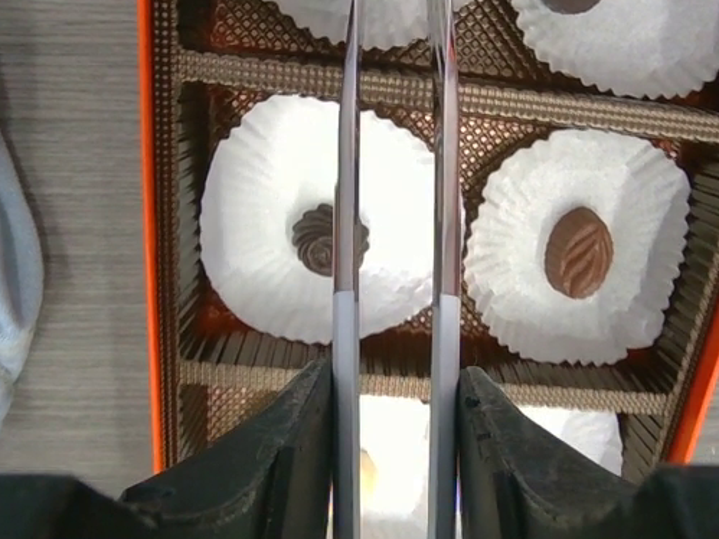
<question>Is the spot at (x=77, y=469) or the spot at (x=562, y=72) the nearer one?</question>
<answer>The spot at (x=562, y=72).</answer>
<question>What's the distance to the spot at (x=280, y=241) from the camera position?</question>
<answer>That's 242 millimetres.</answer>
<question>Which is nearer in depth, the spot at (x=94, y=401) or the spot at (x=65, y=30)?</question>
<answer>The spot at (x=65, y=30) is closest.</answer>
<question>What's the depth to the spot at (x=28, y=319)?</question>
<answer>About 243 millimetres.</answer>
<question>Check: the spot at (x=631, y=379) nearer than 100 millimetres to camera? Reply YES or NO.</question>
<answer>NO</answer>
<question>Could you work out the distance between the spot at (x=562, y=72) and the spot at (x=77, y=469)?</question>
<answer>Roughly 268 millimetres.</answer>
